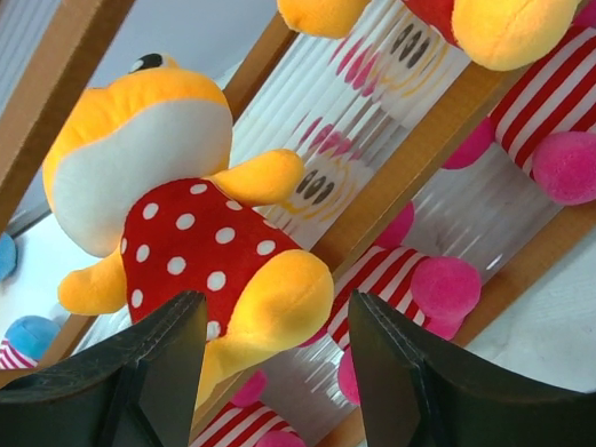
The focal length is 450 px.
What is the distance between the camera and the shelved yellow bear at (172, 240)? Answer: About 19.3cm
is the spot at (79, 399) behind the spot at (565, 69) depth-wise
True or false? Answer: False
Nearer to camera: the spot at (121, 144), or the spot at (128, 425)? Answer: The spot at (128, 425)
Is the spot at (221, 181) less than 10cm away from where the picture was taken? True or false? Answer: False
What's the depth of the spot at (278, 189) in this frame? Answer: About 21.0cm
